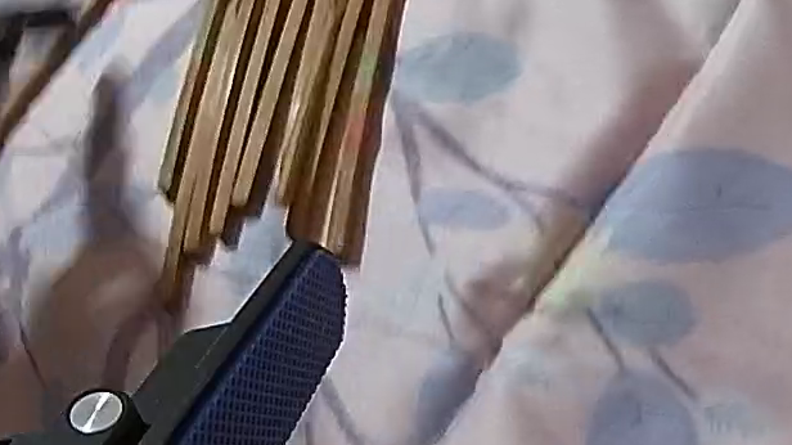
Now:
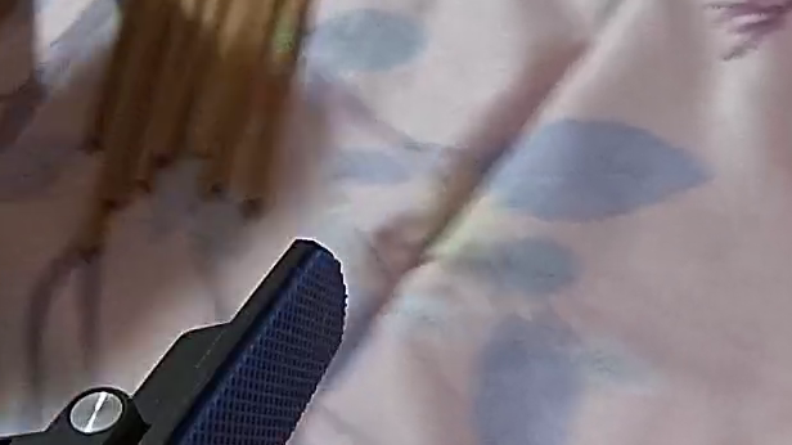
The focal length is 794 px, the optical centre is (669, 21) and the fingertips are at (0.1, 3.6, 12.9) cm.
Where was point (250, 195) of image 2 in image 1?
[337, 244]
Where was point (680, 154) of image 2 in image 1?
out of view
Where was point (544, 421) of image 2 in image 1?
out of view
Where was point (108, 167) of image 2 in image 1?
[184, 216]
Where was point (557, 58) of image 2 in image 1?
[664, 81]
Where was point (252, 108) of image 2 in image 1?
[336, 147]
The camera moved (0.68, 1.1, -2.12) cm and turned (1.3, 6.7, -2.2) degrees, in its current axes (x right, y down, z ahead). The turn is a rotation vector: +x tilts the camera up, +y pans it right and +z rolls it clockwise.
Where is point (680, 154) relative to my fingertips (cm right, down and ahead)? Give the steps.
In image 1: out of view, so can't triangulate
Depth by eye: about 24.8 cm
Right of the camera = (x - centre x) * depth / focal length = (680 - 669) * 24.8 / 794 = 0.3 cm
Down from the camera = (y - centre y) * depth / focal length = (154 - 21) * 24.8 / 794 = 4.2 cm
Offset = (right, down, depth) - fingertips = (0.3, 4.2, 24.8) - (0.1, 3.6, 12.9) = (0.2, 0.6, 11.9) cm
If I closed now, would that point be between the fingertips? no
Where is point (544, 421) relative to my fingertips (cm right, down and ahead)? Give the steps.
In image 1: out of view, so can't triangulate
Depth by eye: about 18.6 cm
Right of the camera: about -3.3 cm
Down from the camera: about 10.4 cm
Offset = (right, down, depth) - fingertips = (-3.3, 10.4, 18.6) - (0.1, 3.6, 12.9) = (-3.4, 6.8, 5.7) cm
If I closed now, would that point be between the fingertips? no
